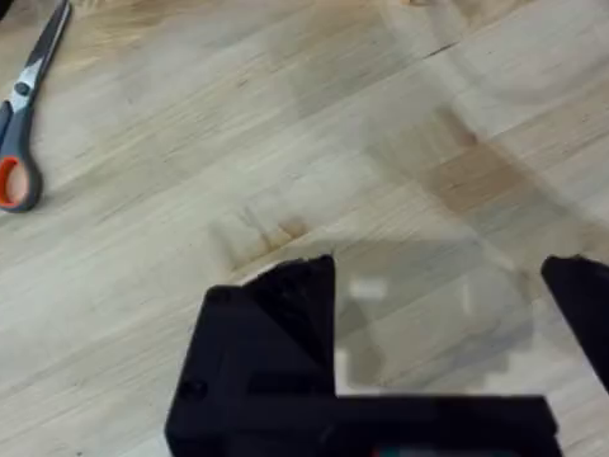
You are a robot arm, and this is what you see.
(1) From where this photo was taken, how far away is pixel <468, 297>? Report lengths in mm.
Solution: 374 mm
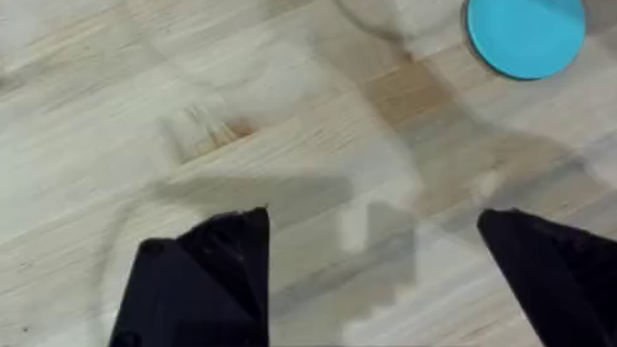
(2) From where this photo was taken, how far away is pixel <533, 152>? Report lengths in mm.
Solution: 459 mm
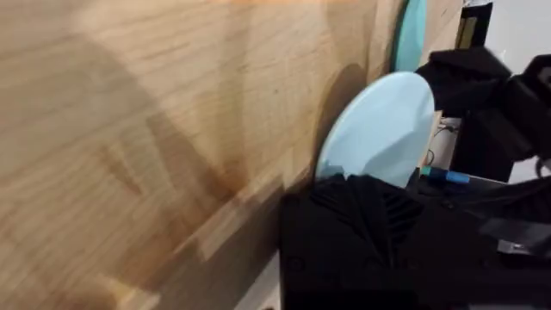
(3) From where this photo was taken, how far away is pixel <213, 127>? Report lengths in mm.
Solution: 109 mm
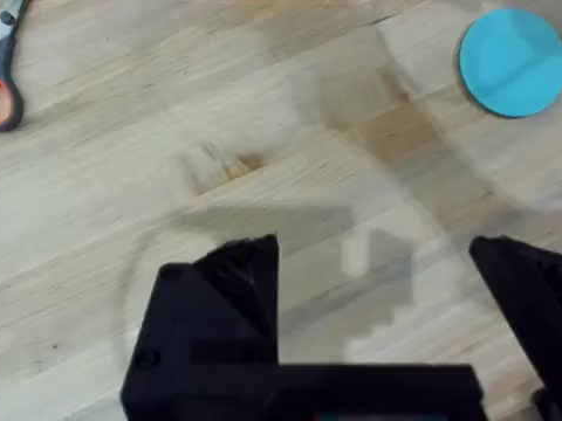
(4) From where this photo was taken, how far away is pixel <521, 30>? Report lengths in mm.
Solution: 447 mm
